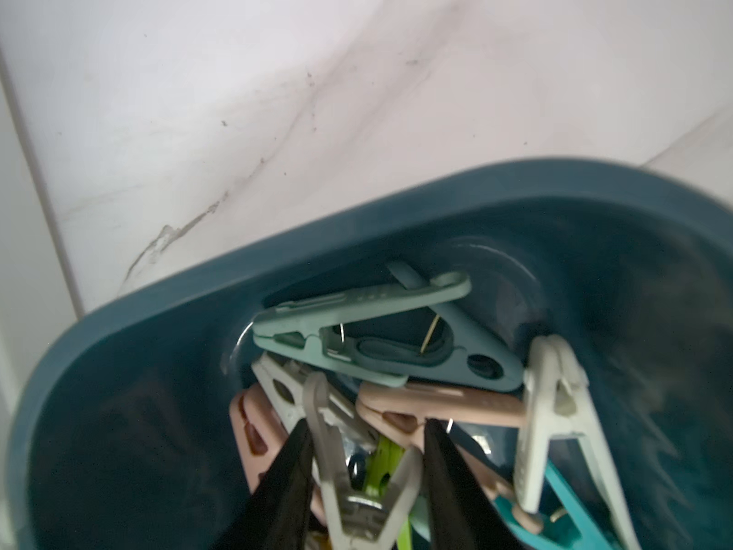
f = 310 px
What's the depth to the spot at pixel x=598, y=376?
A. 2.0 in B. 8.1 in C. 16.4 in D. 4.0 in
D
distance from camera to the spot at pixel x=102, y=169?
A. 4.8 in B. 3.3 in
A
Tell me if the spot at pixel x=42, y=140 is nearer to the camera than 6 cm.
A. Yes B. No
B
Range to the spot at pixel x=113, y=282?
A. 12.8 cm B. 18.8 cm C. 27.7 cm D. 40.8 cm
A
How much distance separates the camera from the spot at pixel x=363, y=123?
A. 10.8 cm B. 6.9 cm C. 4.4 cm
A
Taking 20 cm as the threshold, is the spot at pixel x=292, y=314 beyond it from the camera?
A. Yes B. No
B
